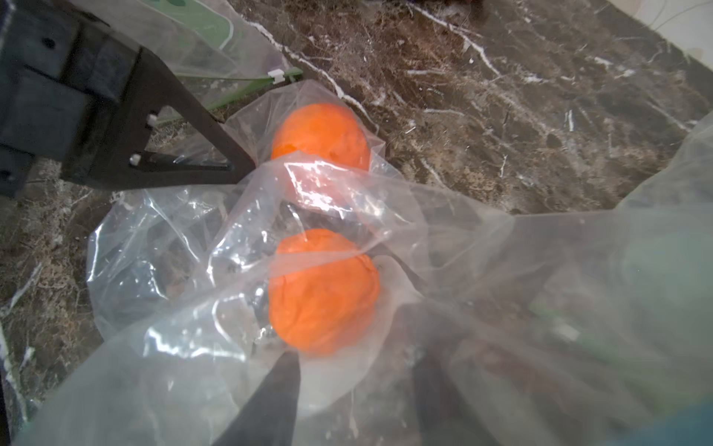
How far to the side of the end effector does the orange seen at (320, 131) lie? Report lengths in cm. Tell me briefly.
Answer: It comes to 2.5 cm to the left.
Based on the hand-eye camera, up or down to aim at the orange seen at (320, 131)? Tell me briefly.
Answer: Shift up.
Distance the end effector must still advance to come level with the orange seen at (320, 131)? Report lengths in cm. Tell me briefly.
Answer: It's 11.2 cm.
